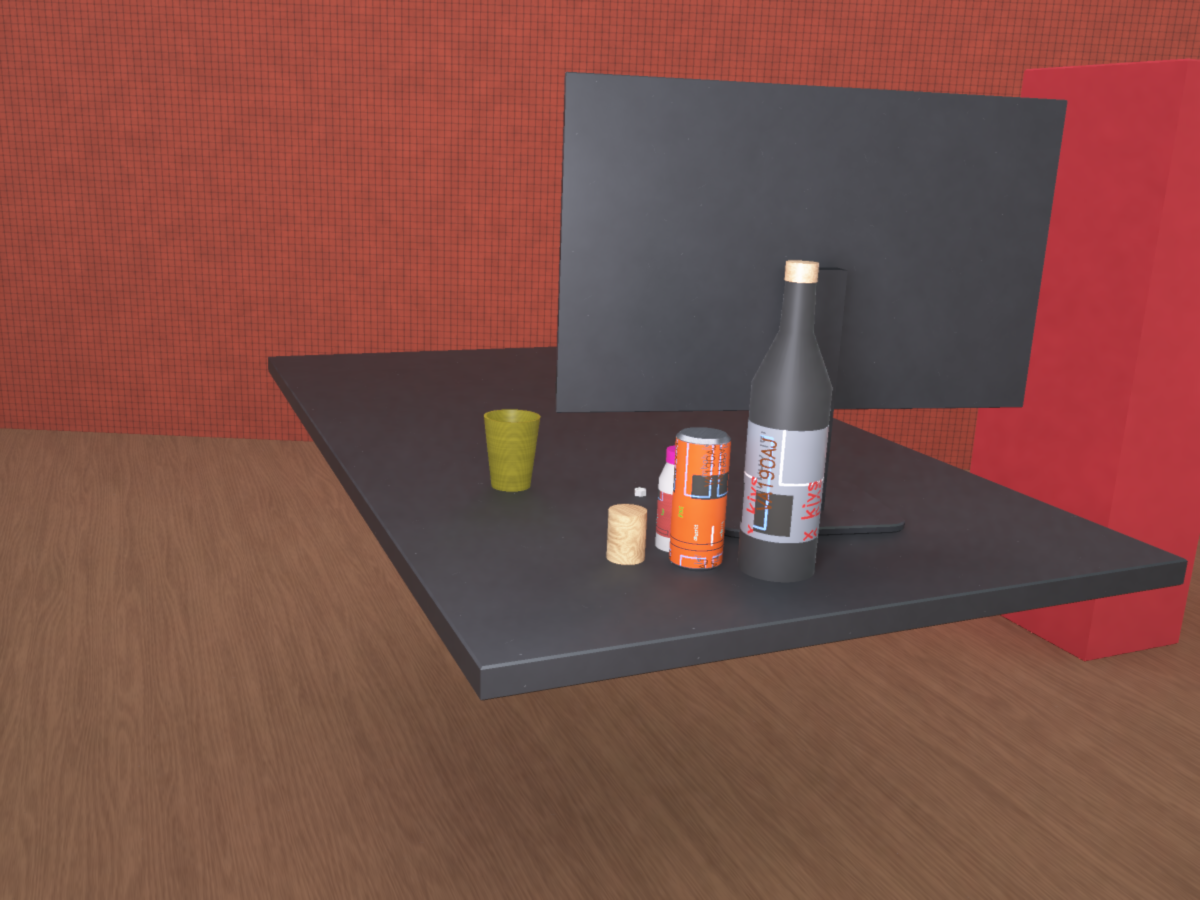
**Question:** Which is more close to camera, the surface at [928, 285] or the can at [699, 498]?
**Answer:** the can at [699, 498]

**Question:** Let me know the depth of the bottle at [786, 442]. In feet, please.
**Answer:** around 3.3 feet

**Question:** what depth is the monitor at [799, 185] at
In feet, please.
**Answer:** around 3.8 feet

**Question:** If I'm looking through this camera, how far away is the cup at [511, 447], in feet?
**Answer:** around 4.2 feet

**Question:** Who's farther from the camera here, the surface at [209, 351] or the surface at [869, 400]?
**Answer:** the surface at [209, 351]

